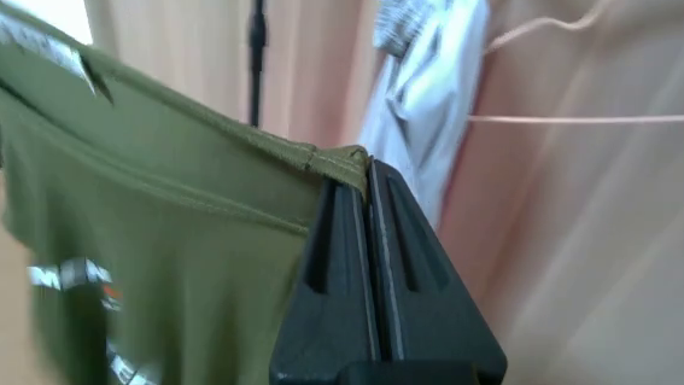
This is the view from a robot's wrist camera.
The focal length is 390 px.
Question: Let me know the depth of the spot at 210,97.
Answer: 98.6 cm

Question: Is the spot at 11,366 less than 50 cm away from where the picture was taken?
Answer: no

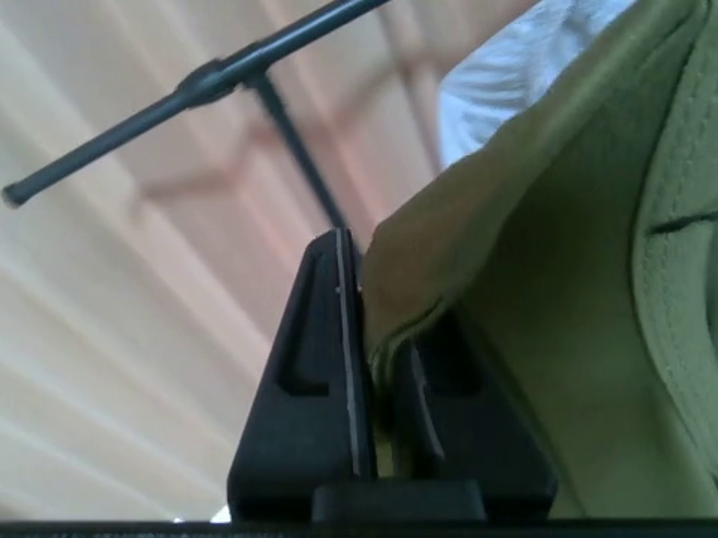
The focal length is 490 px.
Question: Let me know the depth of the spot at 42,484.
Answer: 107.4 cm

Question: Is the spot at 166,141 less than 40 cm away from where the picture was taken?
Answer: no

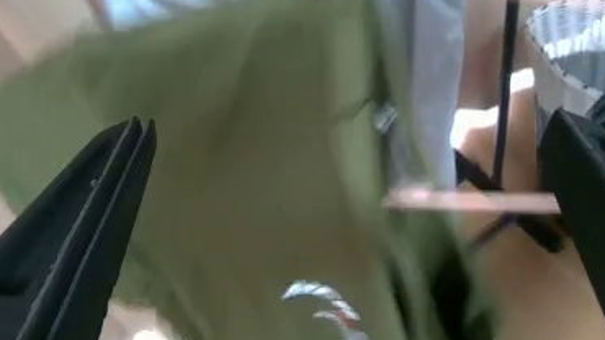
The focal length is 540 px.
Question: Let me know the depth of the spot at 519,273.
Answer: 122.0 cm

Question: Is the spot at 478,110 less than 270 cm away from where the picture was taken?
Answer: yes

